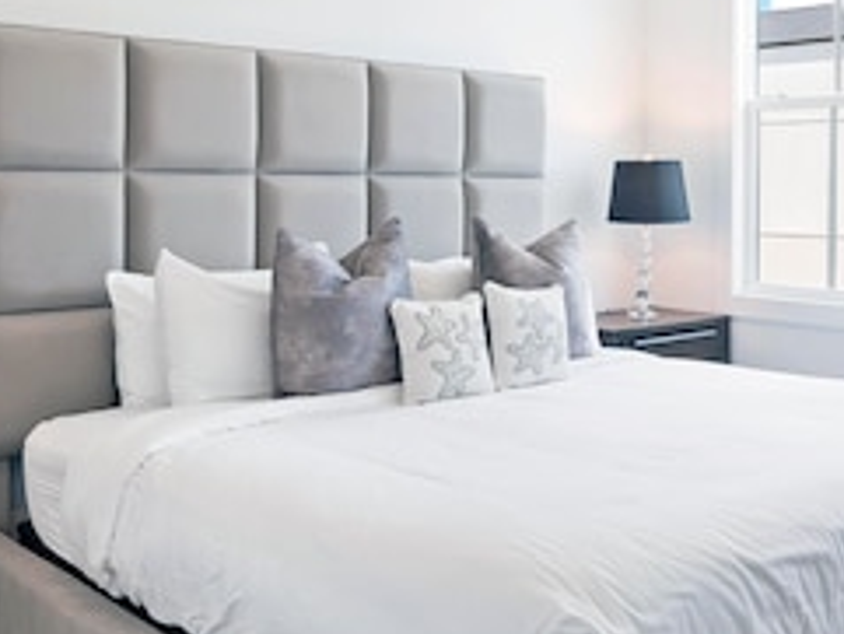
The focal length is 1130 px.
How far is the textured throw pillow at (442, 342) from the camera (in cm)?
307.6
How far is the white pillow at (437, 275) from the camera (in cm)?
353.7
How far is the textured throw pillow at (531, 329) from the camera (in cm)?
328.3
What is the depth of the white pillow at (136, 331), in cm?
305.1
